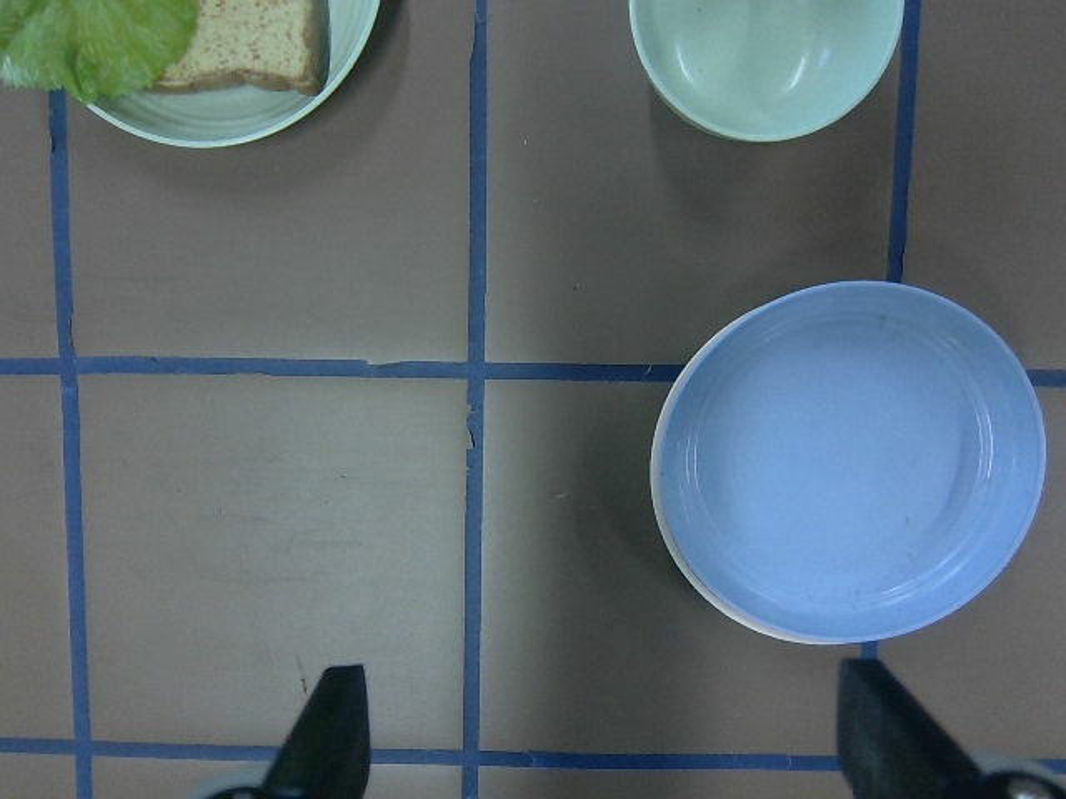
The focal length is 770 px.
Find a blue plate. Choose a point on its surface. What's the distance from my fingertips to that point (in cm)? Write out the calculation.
Where the fingertips would meet: pixel (597, 678), depth ≈ 16.0 cm
Blue plate: pixel (850, 453), depth ≈ 45.1 cm
Ahead = object depth - fingertip depth = 45.1 - 16.0 = 29.1 cm
Right of the fingertips ≈ 17.0 cm
Down from the fingertips ≈ -2.6 cm
Distance = √(ahead² + right² + down²) = √(29.1² + 17.0² + (-2.6)²) = 33.8 cm
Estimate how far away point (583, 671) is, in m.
0.47
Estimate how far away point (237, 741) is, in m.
0.47
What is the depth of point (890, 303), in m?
0.41
